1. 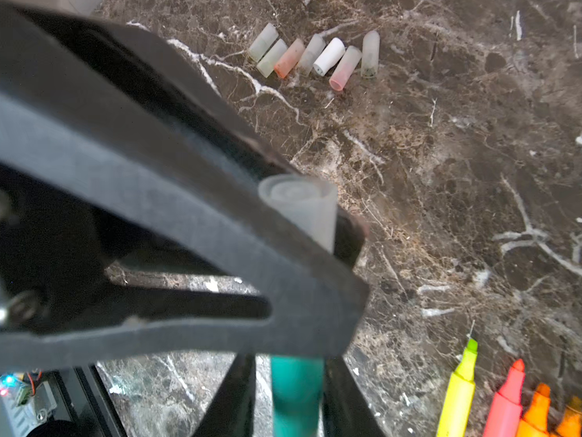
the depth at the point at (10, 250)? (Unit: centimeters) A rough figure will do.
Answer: Looking through the camera, the point at (10, 250) is about 4 centimetres away.
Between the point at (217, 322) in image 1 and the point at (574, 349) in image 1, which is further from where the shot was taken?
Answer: Given the point at (574, 349) in image 1 and the point at (217, 322) in image 1, the farther one from the lens is the point at (574, 349) in image 1.
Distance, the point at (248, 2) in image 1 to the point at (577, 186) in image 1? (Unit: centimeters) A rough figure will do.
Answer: The distance from the point at (248, 2) in image 1 to the point at (577, 186) in image 1 is 36 centimetres.
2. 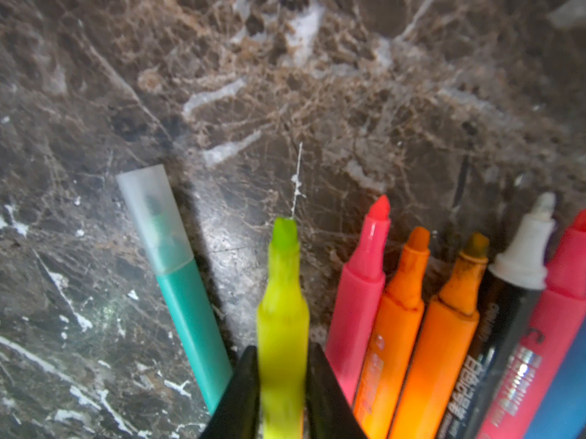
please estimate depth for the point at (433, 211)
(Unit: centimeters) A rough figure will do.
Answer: The point at (433, 211) has a depth from the camera of 9 centimetres.
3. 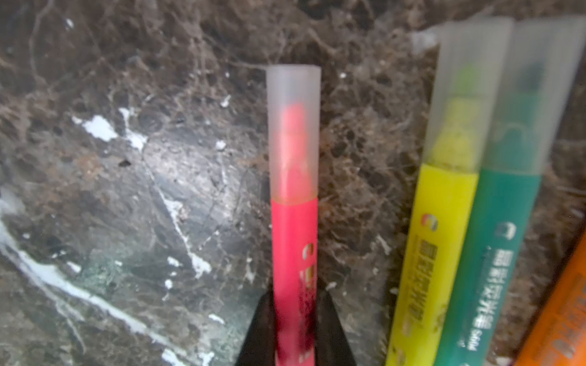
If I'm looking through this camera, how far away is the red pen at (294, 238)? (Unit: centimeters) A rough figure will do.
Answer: The z-distance from the camera to the red pen at (294, 238) is 7 centimetres.
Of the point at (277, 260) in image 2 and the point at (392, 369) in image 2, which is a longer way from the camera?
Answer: Of the point at (277, 260) in image 2 and the point at (392, 369) in image 2, the more remote from the camera is the point at (392, 369) in image 2.
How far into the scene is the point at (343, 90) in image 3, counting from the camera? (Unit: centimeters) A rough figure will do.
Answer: From the lens, the point at (343, 90) in image 3 is about 7 centimetres away.
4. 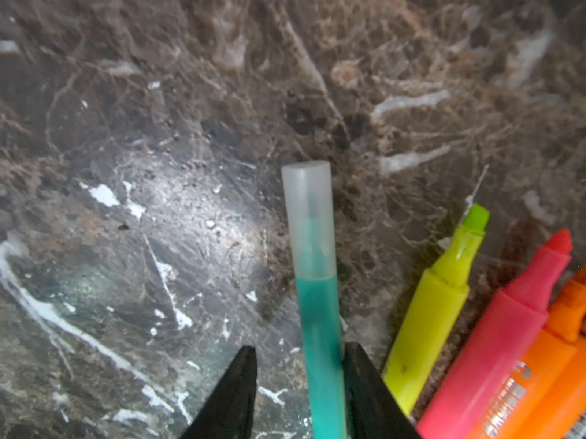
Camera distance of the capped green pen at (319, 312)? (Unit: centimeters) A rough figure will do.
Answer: The distance between the lens and the capped green pen at (319, 312) is 9 centimetres.
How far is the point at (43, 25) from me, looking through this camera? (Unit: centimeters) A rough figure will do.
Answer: The camera sees the point at (43, 25) at a depth of 8 centimetres.
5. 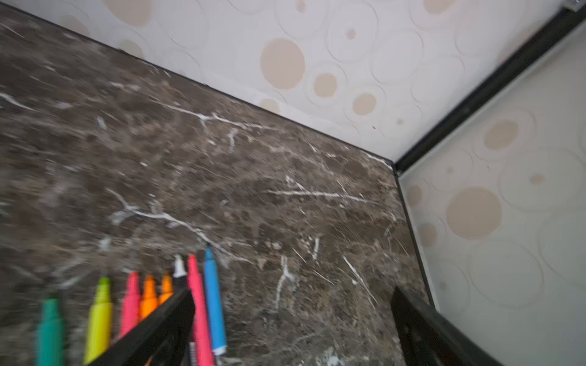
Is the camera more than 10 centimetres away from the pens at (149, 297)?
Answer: Yep.
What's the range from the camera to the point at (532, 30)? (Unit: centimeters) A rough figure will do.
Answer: Measured from the camera, the point at (532, 30) is 39 centimetres away.
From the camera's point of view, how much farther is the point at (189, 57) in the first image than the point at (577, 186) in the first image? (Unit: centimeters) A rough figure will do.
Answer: The point at (189, 57) in the first image is more remote from the camera than the point at (577, 186) in the first image by 12 centimetres.
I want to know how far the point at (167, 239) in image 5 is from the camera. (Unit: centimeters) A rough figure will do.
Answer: The range from the camera to the point at (167, 239) in image 5 is 28 centimetres.
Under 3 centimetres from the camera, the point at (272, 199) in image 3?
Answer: Nope.
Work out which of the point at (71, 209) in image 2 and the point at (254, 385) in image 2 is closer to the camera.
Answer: Between the point at (254, 385) in image 2 and the point at (71, 209) in image 2, the nearer to the camera turns out to be the point at (254, 385) in image 2.
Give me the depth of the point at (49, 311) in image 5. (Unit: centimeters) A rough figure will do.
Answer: The point at (49, 311) in image 5 has a depth from the camera of 20 centimetres.
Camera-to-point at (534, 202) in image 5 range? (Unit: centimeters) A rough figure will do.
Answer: From the lens, the point at (534, 202) in image 5 is about 34 centimetres away.
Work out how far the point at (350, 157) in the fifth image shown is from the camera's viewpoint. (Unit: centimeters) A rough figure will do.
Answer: The point at (350, 157) in the fifth image shown has a depth from the camera of 54 centimetres.
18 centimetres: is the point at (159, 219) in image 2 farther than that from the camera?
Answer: Nope.
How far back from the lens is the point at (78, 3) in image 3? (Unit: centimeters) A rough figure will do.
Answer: The estimated depth of the point at (78, 3) in image 3 from the camera is 7 centimetres.
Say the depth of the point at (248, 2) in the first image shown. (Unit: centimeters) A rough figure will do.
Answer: In camera coordinates, the point at (248, 2) in the first image shown has a depth of 30 centimetres.
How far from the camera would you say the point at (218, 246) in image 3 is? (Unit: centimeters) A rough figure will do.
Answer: The camera sees the point at (218, 246) in image 3 at a depth of 9 centimetres.
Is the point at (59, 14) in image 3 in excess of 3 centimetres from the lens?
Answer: Yep.
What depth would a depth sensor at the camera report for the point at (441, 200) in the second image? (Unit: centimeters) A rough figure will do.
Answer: The point at (441, 200) in the second image appears at a camera distance of 9 centimetres.
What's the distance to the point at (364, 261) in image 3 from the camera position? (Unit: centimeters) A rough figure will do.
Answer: The point at (364, 261) in image 3 is at a depth of 9 centimetres.
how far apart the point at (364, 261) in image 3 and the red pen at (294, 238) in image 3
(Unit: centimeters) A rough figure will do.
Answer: distance from the point at (364, 261) in image 3 to the red pen at (294, 238) in image 3 is roughly 3 centimetres
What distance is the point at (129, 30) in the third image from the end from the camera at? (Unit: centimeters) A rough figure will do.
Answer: Seen from the camera, the point at (129, 30) in the third image from the end lies at a depth of 7 centimetres.
